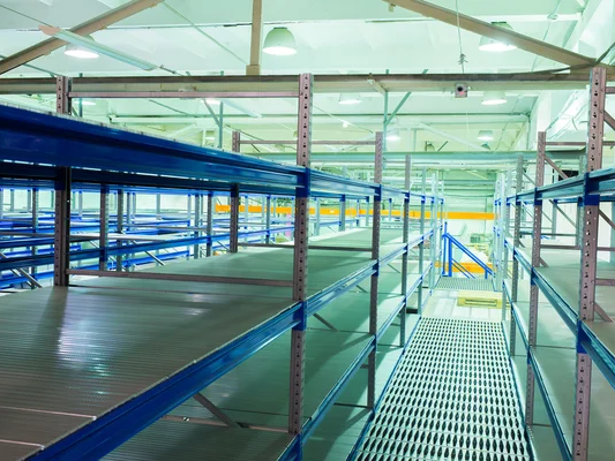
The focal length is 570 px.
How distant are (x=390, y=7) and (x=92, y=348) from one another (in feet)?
13.9

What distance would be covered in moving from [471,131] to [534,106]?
3850 mm

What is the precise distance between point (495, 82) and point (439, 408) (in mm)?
2964

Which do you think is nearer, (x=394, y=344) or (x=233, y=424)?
(x=233, y=424)

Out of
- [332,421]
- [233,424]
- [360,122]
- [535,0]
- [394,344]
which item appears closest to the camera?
[233,424]

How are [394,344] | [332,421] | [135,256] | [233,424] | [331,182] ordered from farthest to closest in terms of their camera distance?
[135,256]
[394,344]
[332,421]
[331,182]
[233,424]

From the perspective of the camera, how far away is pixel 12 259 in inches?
151

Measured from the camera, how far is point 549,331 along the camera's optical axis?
5.17 meters

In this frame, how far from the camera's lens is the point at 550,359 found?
420 centimetres

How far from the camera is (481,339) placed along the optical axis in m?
7.33

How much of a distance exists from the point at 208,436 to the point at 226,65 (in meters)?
6.25

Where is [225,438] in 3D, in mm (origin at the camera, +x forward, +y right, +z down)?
(2381, -342, 869)

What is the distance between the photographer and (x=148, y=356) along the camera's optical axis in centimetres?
165

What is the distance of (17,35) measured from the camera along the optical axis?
24.3 ft

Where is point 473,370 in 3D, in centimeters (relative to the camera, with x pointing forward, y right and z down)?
(600, 175, 148)

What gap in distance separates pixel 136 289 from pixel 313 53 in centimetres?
542

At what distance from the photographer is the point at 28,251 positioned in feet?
28.2

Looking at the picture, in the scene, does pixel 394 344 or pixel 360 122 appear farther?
pixel 360 122

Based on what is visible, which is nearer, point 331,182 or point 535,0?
point 331,182

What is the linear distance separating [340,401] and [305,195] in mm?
2474

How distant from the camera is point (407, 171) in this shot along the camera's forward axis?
7.61m

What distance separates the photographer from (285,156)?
10.4 m

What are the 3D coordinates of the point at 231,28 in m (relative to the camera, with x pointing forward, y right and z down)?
(7.23, -0.97, -2.57)
